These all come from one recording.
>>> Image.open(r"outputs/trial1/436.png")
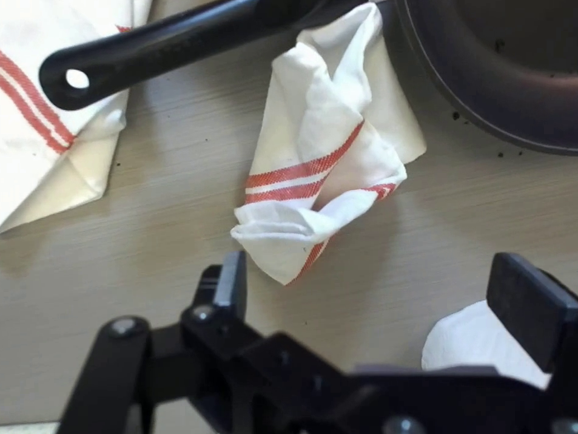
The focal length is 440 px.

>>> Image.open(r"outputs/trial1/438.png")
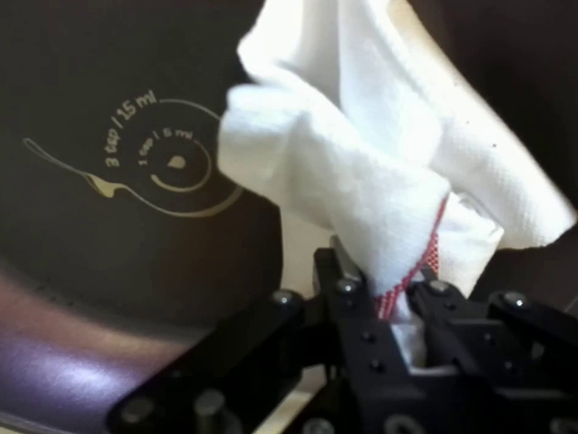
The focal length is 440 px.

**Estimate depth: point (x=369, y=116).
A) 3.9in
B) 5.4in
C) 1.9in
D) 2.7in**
B)

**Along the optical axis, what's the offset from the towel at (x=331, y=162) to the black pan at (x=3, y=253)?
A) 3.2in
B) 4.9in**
A)

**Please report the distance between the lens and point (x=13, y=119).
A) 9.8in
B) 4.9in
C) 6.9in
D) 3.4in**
C)

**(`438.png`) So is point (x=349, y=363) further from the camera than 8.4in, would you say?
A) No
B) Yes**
A)

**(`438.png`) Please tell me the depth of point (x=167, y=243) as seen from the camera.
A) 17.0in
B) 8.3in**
B)

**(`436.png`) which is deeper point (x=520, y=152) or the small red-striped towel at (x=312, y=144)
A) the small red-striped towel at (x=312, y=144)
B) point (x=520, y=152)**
B)

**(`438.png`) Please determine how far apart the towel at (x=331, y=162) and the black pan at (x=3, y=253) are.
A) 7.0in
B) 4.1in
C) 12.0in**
A)

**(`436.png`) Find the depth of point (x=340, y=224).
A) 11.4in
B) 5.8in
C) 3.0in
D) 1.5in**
A)

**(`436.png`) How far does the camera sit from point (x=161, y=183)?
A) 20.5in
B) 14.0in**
B)

